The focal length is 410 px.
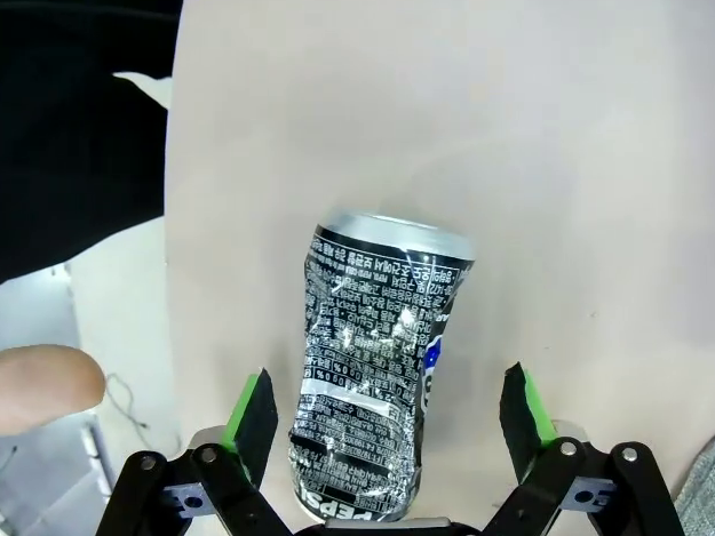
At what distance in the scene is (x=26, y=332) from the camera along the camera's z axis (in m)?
1.34

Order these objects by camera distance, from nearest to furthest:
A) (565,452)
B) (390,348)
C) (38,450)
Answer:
(565,452)
(390,348)
(38,450)

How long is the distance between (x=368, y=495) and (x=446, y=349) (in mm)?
64

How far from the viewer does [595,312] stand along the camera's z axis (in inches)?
5.72

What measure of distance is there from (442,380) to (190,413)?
123 millimetres

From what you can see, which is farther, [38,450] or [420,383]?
[38,450]

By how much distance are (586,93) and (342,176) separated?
3.87 inches

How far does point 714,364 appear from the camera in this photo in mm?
138

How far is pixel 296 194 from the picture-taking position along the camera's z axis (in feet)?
0.51

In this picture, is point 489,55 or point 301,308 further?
point 301,308

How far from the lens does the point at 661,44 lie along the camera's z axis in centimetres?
11.6

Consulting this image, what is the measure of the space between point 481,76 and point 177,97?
123mm

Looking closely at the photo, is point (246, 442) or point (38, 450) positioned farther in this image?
point (38, 450)

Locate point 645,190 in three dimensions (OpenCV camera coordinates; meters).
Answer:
(0.111, -0.030, 0.131)

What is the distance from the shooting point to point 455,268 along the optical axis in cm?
10.8

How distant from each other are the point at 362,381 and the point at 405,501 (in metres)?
0.05

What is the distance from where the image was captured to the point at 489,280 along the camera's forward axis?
150 mm

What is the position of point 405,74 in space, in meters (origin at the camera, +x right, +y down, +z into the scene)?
(0.017, -0.070, 0.139)

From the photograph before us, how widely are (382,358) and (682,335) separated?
0.448 feet

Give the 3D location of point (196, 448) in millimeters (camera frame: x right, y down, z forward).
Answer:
(-42, 46, 94)

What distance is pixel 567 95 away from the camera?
130mm

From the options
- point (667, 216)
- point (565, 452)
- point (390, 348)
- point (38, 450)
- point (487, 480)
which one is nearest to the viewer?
point (565, 452)

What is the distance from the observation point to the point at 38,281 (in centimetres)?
128.7
